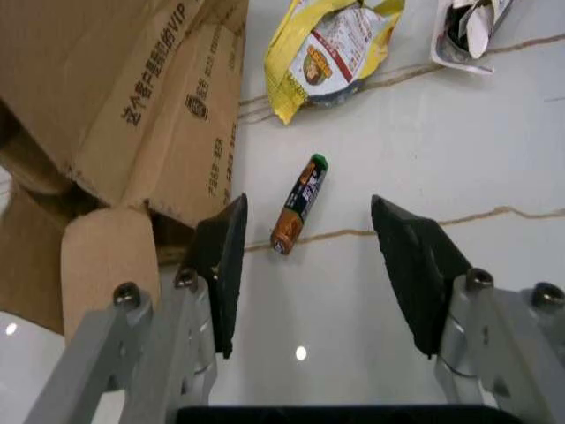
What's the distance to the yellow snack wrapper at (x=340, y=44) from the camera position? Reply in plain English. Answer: It's about 166 mm away.
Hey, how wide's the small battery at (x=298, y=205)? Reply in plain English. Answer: 11 mm, roughly.
